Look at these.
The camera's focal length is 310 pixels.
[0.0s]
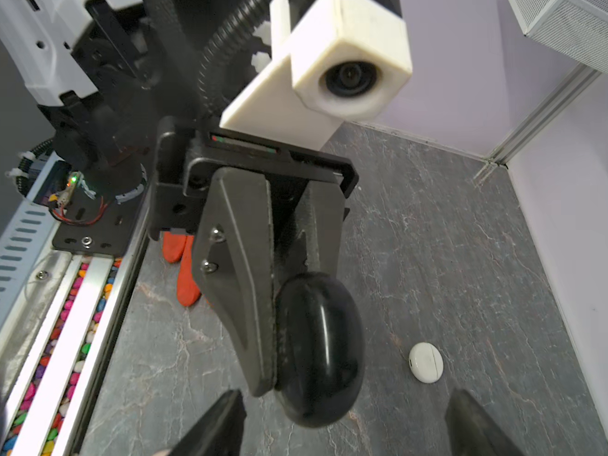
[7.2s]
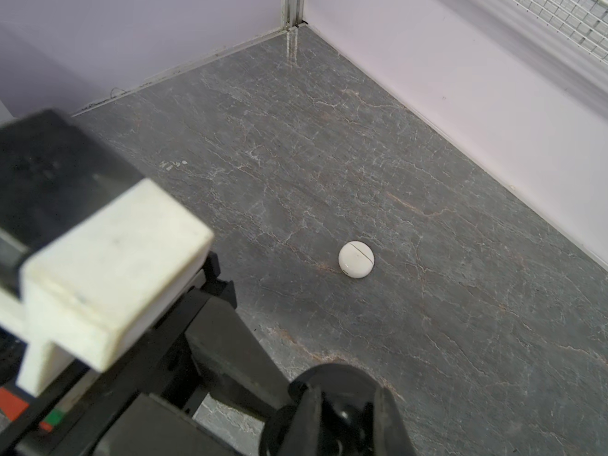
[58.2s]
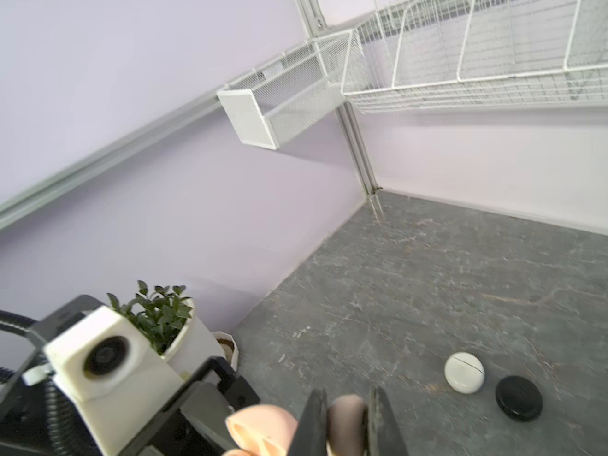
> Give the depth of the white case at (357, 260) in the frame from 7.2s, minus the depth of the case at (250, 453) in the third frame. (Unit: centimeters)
28.2 cm.
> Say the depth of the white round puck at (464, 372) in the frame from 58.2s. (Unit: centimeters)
About 41.1 cm.
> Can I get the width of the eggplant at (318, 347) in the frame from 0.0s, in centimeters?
About 3.1 cm.
